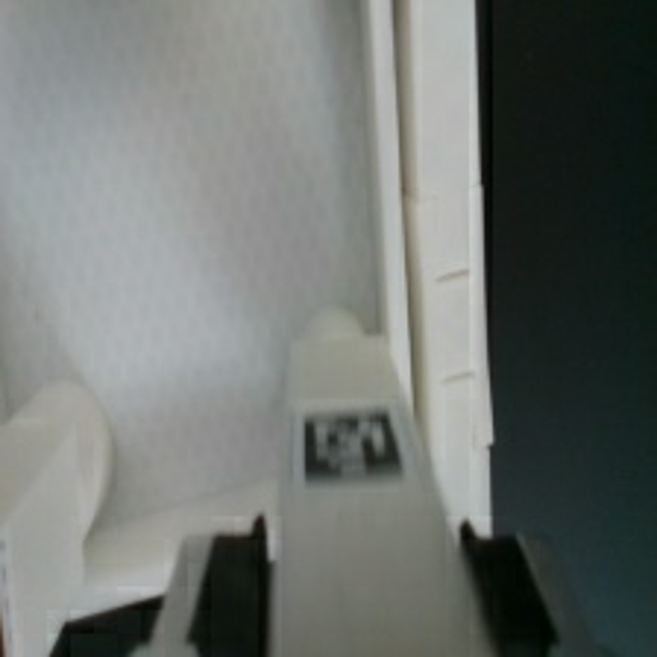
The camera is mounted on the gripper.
Operator: Find the depth of pixel [403, 241]. A rough figure will do.
Robot: Its depth is about 16 centimetres.
Operator: Tell me how far into the scene pixel [165, 224] sits, measured from the camera. A rough figure will do.
Robot: Somewhere near 17 centimetres.
Operator: how far away is pixel [535, 83] from the camera in this shot
A rough figure will do.
Robot: The camera is 18 centimetres from pixel [535, 83].
Operator: Pixel [192, 529] closer than 9 centimetres to the lens?
Robot: No
Operator: Which is the far one, pixel [250, 312] or pixel [467, 83]?
Robot: Pixel [250, 312] lies farther out.
Operator: Under 40 centimetres from the camera, pixel [614, 109]?
Robot: Yes
